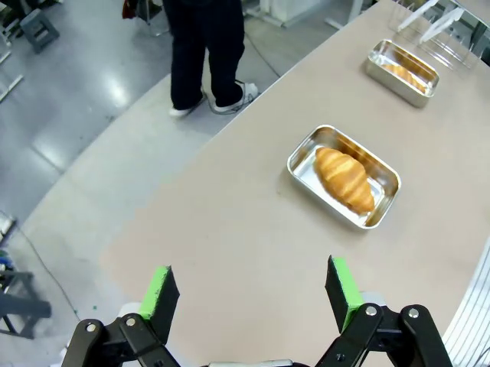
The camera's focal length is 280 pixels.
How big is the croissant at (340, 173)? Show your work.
True span ≈ 14.7 cm
Edges: (316, 149), (374, 207)
Apparent span = √((374 - 316)² + (207 - 149)²) = 82 px
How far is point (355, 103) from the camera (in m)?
0.565
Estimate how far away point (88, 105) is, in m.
1.786
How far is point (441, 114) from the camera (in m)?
0.554
